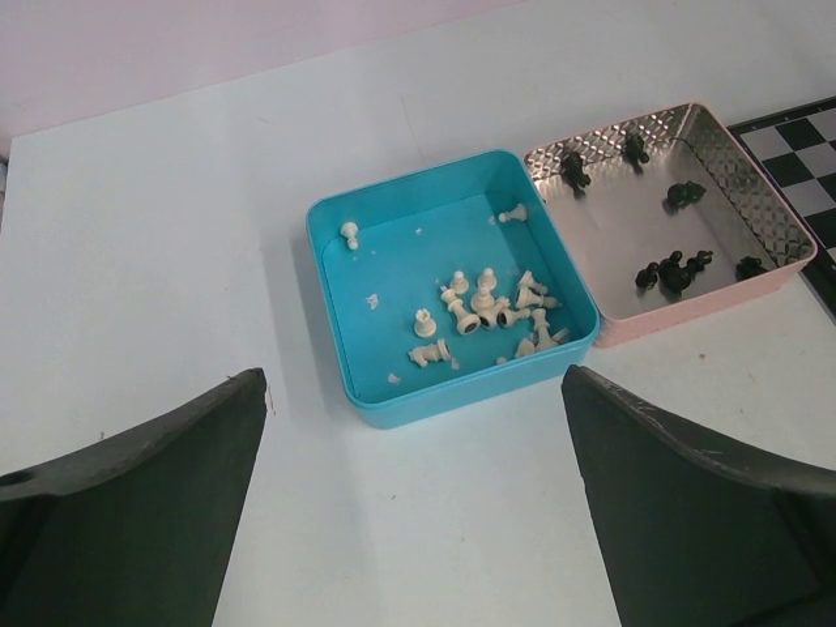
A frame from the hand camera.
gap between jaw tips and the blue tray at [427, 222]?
Something like 329 millimetres.
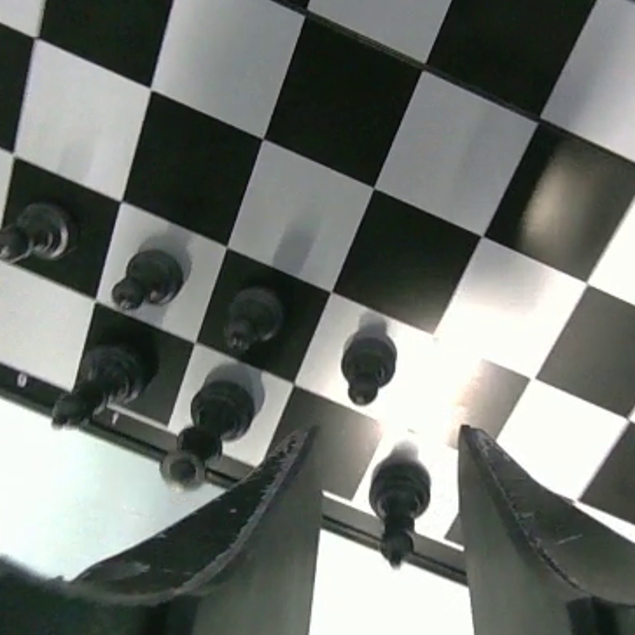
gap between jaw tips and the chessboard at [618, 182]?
Something like 90 millimetres.
